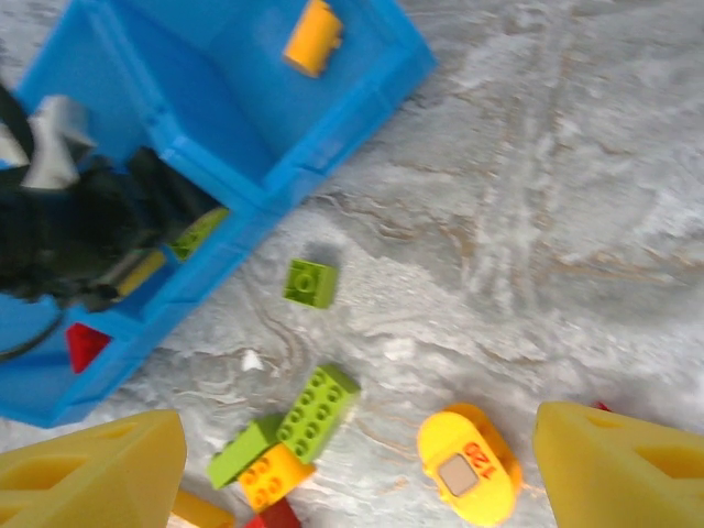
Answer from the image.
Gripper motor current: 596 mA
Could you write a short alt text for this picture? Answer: Colourful toy bricks lie scattered on a grey marbled surface beside a blue divided bin, seen from between two yellow gripper fingers.
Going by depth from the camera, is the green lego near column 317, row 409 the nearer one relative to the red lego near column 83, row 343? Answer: Yes
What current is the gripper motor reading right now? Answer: 596 mA
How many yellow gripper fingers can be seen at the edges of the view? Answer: There are two gripper fingers in view.
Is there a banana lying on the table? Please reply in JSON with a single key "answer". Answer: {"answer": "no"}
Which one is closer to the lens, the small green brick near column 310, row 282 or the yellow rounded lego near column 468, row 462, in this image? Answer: yellow rounded lego
